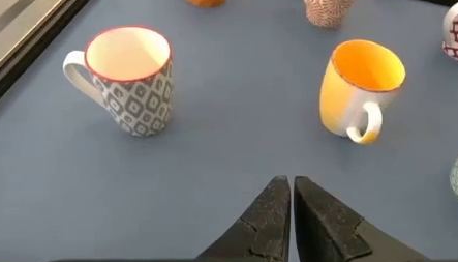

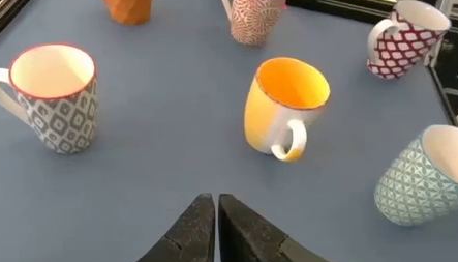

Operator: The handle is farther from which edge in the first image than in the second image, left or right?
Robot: left
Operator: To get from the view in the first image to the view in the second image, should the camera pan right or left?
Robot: right
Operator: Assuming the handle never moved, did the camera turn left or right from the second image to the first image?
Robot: left
